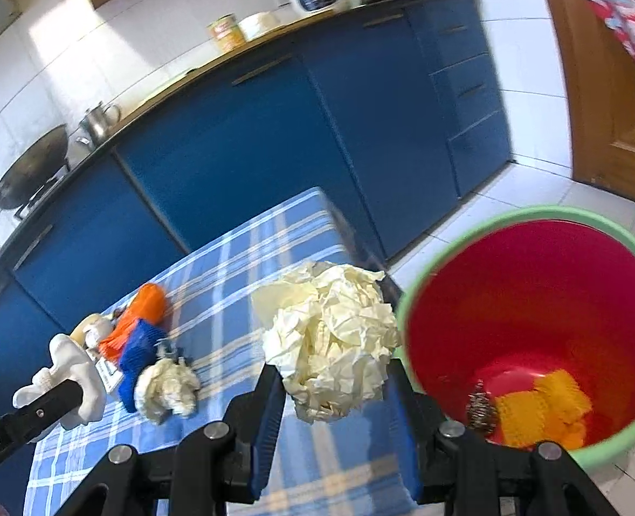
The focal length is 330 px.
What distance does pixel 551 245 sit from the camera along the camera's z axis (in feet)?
0.895

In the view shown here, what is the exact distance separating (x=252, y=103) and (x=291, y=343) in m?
0.712

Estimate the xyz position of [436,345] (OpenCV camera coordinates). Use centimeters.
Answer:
(12.0, 8.7, 31.0)

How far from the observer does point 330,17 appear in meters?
0.664

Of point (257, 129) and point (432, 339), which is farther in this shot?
point (257, 129)

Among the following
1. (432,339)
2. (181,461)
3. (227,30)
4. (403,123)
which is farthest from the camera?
(403,123)

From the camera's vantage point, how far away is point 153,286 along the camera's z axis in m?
0.397

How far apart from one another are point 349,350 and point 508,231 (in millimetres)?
268

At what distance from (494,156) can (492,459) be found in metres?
1.362

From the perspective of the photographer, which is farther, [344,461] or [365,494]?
[344,461]

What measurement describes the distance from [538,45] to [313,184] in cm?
94.3

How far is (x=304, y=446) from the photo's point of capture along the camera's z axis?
0.190m

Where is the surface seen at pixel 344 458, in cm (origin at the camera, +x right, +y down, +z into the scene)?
(1.5, 12.0, 17.3)

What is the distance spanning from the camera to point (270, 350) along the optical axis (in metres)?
0.106

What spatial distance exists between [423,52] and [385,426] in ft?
3.358

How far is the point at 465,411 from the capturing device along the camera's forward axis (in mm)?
361

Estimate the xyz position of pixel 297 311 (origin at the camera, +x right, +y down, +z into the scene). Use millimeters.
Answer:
(-7, 18, 110)

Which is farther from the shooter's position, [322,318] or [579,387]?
[579,387]

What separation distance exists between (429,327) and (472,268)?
77 millimetres

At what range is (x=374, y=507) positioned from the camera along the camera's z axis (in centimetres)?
14.1

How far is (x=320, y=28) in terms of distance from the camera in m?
0.679

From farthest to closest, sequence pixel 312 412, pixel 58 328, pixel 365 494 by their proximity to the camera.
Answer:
1. pixel 58 328
2. pixel 365 494
3. pixel 312 412

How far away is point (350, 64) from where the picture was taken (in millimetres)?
754
